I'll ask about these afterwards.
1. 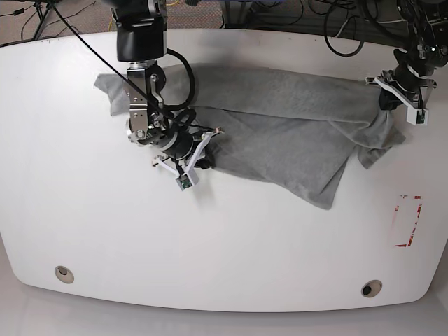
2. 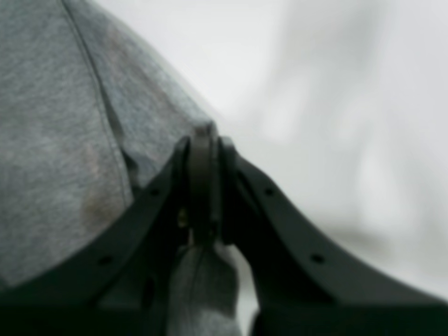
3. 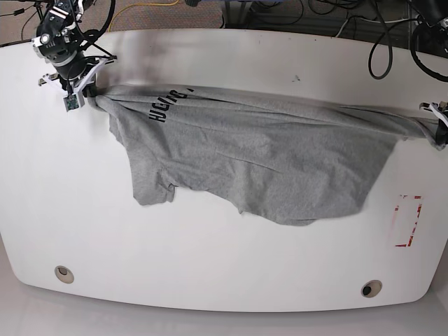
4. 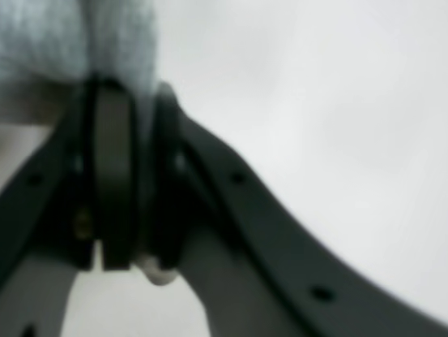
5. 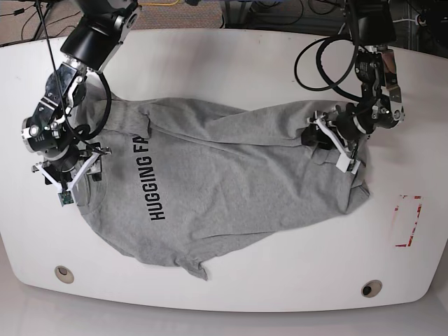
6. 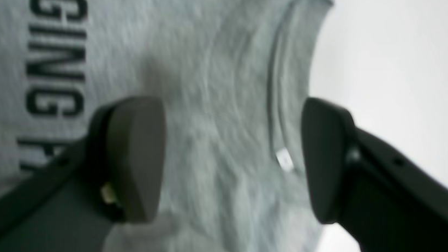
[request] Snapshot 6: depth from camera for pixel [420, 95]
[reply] 25.5 centimetres
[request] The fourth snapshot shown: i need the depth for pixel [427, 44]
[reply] 20.0 centimetres
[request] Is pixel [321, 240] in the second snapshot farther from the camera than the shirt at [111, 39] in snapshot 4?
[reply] No
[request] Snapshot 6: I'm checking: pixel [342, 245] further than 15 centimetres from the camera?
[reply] Yes
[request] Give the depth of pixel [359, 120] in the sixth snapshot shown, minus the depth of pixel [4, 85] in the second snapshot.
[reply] 11.3 centimetres
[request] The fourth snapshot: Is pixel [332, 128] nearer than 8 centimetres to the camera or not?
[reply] No
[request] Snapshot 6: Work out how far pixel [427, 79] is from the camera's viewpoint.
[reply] 25.8 centimetres
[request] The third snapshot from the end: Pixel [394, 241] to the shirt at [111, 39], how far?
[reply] 15.2 centimetres
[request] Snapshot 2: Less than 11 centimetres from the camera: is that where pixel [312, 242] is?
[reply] Yes
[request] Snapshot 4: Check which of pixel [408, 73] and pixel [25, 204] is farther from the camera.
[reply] Pixel [408, 73]
